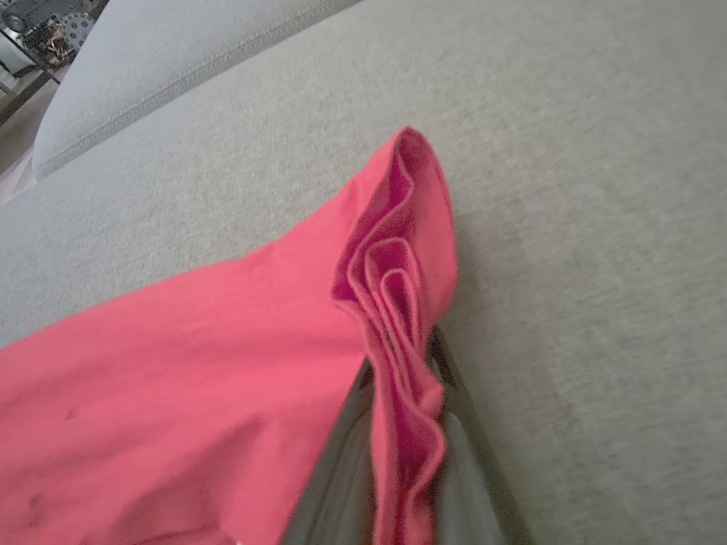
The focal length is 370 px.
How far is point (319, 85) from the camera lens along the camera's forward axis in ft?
0.75

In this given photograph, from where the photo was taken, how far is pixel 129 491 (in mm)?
112

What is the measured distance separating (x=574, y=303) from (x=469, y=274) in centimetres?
3.4

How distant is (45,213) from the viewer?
11.62 inches

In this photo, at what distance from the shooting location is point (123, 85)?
0.51m

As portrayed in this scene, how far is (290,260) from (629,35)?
173mm

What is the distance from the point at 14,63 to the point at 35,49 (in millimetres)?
529

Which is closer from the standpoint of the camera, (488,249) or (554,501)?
(554,501)

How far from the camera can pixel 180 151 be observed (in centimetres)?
25.2

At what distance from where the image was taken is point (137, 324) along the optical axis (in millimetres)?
156

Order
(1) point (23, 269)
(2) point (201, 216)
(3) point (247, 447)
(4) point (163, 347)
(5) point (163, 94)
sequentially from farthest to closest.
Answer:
1. (5) point (163, 94)
2. (1) point (23, 269)
3. (2) point (201, 216)
4. (4) point (163, 347)
5. (3) point (247, 447)

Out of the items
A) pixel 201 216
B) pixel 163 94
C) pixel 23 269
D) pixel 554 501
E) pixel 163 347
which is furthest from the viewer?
pixel 163 94

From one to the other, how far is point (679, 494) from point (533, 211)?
92 mm

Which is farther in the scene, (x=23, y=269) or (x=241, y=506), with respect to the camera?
(x=23, y=269)

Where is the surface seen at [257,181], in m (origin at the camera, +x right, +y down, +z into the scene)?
(-0.052, -0.045, 0.197)

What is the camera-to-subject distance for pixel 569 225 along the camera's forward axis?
0.391 ft

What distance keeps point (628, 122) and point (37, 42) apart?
3.28m

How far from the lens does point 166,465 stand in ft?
0.36

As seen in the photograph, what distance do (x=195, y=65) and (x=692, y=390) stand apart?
1.826 feet

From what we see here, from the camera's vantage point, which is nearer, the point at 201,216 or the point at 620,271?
the point at 620,271

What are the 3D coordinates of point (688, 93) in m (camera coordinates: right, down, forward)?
(0.119, -0.067, 0.127)

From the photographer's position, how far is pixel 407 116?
0.18 meters

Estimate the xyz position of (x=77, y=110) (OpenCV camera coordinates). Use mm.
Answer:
(-372, -211, 535)
